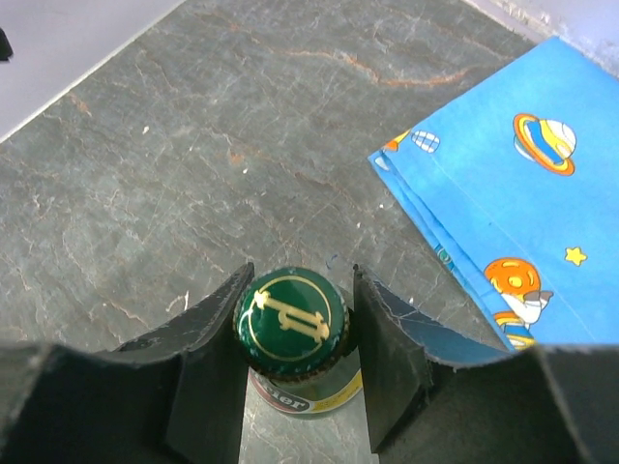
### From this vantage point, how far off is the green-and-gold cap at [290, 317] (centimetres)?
9.2 centimetres

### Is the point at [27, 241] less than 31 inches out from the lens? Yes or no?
Yes

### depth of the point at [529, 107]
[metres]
0.290 metres

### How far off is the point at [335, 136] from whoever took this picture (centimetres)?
34.2 centimetres

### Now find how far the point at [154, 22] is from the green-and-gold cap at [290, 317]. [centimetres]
52.7 centimetres

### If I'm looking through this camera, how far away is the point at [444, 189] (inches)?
11.3 inches

